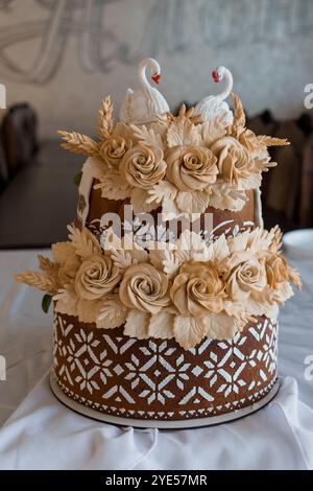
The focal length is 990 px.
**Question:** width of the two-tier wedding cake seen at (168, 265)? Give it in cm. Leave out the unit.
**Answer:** 32.4

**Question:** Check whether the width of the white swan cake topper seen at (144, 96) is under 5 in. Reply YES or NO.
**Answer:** YES.

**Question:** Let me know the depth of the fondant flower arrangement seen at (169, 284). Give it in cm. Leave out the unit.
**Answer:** 114.4

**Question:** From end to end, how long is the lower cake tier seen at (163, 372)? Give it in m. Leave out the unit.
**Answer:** 0.263

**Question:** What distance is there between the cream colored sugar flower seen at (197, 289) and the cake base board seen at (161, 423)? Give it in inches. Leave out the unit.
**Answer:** 6.6

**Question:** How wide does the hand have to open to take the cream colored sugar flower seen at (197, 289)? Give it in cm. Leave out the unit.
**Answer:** 6.2

